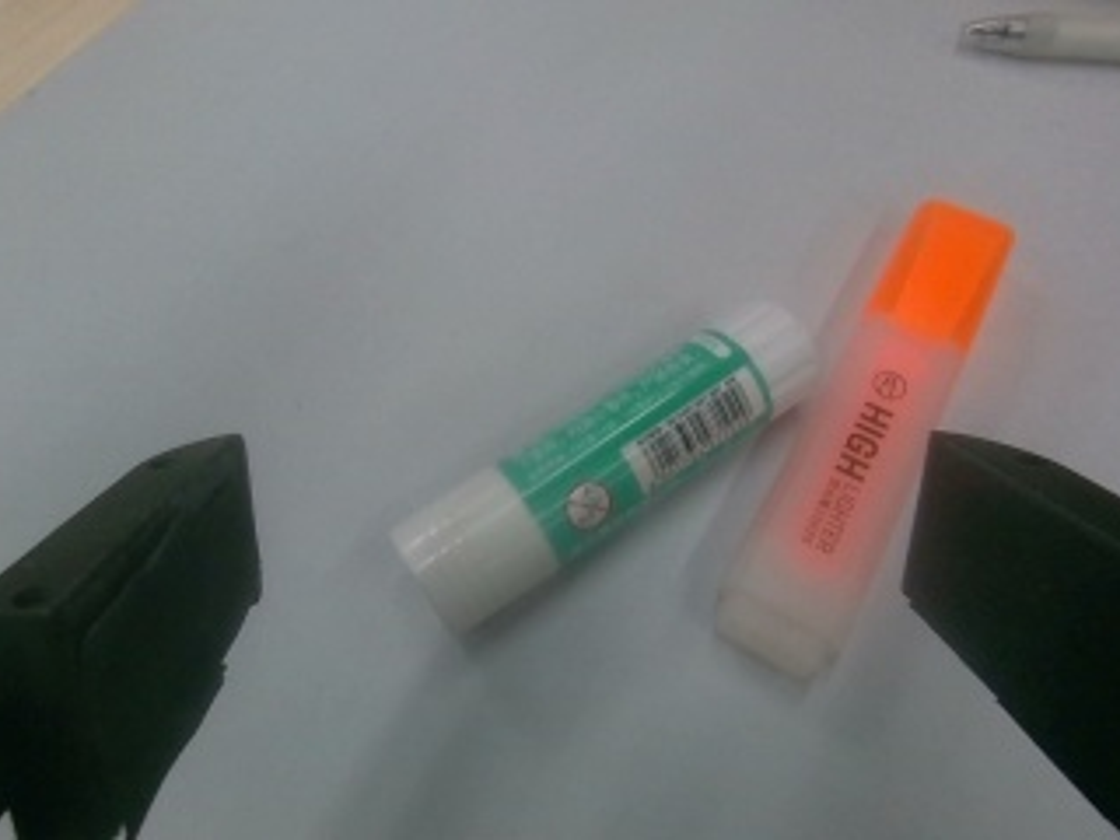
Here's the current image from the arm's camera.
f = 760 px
Which side of the green glue stick near <509, 530>, right or left as the camera sees it, would you poke so that it slides farther from the orange highlighter near <792, 589>?
Options: right | left
right

Reading across the image the way English is read, which one comes later, the green glue stick near <509, 530> or the orange highlighter near <792, 589>?
Options: the orange highlighter | the green glue stick
the orange highlighter

